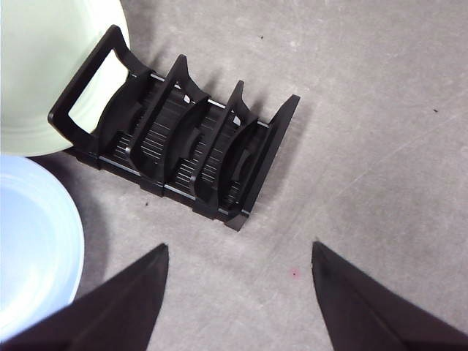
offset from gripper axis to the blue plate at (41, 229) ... left by 18 cm / down by 9 cm
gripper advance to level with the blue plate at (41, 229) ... 16 cm
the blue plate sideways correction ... left by 18 cm
